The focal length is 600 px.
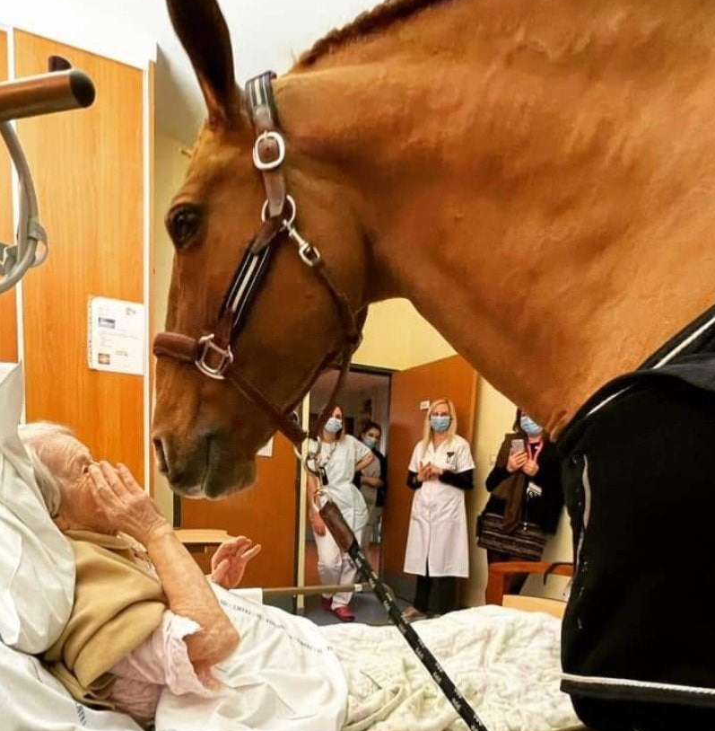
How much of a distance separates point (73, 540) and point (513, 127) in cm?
87

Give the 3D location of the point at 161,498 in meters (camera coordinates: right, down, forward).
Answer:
(-0.93, 0.63, 2.77)

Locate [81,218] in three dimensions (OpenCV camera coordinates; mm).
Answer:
(-963, -510, 2037)

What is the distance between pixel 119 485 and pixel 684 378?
933 millimetres

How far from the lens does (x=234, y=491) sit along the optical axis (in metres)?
0.71

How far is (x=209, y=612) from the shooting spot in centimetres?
86

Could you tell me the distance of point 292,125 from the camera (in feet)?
1.87

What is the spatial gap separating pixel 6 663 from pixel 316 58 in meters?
0.71

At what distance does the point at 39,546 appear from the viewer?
2.51ft

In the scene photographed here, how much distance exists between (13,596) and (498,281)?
2.14 ft

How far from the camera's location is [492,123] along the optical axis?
1.69 ft

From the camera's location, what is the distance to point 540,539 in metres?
2.75

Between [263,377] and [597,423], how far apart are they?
1.23 feet

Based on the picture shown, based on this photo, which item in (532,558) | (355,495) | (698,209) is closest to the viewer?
(698,209)

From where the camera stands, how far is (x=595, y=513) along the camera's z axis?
34 cm

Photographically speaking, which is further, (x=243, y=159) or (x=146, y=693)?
(x=146, y=693)

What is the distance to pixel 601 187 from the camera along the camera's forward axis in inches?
18.7

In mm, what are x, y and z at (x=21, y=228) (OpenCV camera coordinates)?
(-290, -118, 501)

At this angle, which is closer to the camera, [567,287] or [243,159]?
[567,287]

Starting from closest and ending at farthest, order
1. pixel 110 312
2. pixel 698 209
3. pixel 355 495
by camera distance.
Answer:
1. pixel 698 209
2. pixel 110 312
3. pixel 355 495

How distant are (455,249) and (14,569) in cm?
63

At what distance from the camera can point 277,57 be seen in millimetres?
2404
